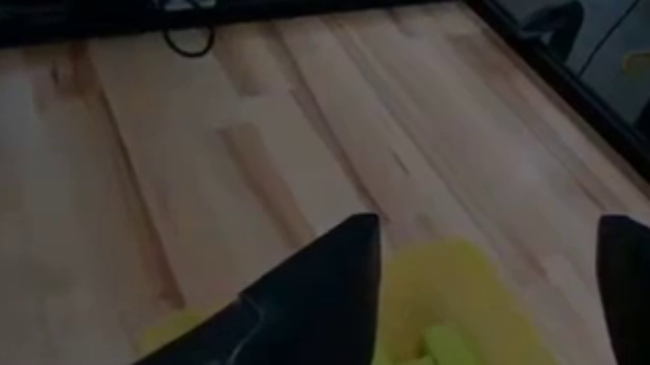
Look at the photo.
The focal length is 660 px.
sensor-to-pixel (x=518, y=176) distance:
52.3 cm.
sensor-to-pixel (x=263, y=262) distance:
43.3 cm.
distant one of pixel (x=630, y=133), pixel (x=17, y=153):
Pixel (x=630, y=133).
